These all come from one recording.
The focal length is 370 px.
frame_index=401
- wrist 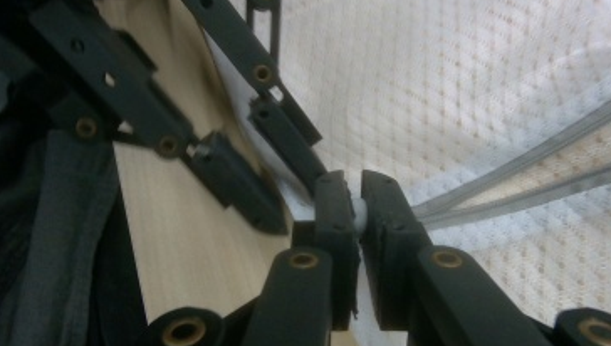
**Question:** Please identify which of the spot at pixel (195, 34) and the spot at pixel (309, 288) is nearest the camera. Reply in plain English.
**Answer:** The nearer one is the spot at pixel (309, 288).

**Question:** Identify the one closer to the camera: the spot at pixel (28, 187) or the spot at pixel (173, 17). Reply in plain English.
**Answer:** The spot at pixel (173, 17) is closer.

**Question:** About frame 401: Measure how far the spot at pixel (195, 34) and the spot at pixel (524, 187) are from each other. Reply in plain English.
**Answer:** About 6.2 inches.

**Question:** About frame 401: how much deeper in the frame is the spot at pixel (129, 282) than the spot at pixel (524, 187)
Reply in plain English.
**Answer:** Around 3.0 inches deeper.

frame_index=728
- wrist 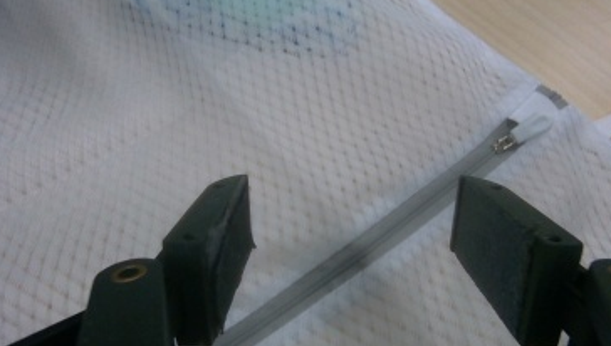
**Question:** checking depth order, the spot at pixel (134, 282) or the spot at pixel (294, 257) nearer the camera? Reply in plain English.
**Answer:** The spot at pixel (134, 282).

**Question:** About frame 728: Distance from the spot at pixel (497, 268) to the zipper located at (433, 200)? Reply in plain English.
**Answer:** Around 3.7 inches, point to point.

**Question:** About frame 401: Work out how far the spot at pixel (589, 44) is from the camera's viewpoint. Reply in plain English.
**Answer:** It's about 5.6 inches away.

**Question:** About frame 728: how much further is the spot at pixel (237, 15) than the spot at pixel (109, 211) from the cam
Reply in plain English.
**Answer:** The spot at pixel (237, 15) is 1.5 inches farther back.

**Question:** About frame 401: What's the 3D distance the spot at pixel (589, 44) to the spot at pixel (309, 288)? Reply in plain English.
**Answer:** My estimate is 6.2 inches.

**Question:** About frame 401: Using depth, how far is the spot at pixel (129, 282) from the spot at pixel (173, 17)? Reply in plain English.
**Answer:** The distance is about 5.7 inches.

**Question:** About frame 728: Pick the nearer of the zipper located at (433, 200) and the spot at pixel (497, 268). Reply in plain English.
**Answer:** The spot at pixel (497, 268).

